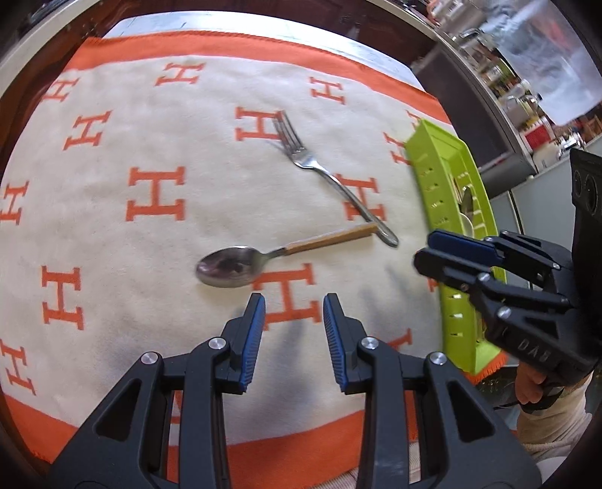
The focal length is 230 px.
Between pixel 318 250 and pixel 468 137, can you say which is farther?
pixel 468 137

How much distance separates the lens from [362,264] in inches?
7.23

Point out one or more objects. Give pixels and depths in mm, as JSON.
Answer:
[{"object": "steel fork", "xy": [331, 177], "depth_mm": 195}, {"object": "wooden handle", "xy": [329, 238], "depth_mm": 177}]

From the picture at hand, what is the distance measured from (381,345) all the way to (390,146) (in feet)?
0.78

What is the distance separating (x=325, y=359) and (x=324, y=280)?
59 mm

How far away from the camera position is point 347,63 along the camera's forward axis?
284 mm

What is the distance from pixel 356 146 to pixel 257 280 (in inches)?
6.63

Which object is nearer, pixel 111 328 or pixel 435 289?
pixel 111 328

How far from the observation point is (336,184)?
19.5cm

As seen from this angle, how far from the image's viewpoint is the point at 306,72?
9.45 inches

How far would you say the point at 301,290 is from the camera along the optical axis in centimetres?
16.0

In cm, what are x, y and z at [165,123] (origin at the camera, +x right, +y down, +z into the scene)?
(-11.2, -9.8, 16.0)

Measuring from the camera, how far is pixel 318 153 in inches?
7.95

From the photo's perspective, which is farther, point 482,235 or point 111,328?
point 482,235

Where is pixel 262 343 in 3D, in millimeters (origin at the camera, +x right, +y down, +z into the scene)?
(-21, 71, 141)

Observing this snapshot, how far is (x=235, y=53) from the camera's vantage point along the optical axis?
0.21 m

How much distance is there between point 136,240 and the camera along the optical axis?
0.13 meters

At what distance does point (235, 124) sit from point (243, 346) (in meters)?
0.18
